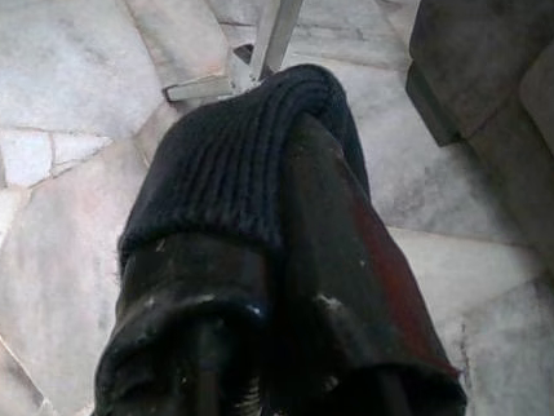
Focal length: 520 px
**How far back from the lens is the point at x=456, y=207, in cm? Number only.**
78.3

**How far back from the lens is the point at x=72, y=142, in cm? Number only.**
75.7

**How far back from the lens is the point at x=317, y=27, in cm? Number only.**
86.6

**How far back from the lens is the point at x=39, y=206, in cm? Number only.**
71.7

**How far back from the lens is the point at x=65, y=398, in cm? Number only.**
63.0

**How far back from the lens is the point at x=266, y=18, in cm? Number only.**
39.7

